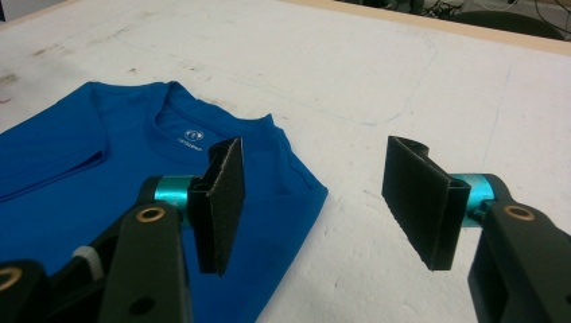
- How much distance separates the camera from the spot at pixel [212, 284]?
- Its depth is about 169 millimeters.
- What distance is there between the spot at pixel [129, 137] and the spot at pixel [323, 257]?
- My estimate is 199 millimeters.
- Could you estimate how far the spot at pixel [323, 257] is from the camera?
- Approximately 179 millimeters.
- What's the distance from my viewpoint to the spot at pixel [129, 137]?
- The depth is 262 millimeters.
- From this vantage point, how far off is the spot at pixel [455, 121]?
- Around 248 millimeters.
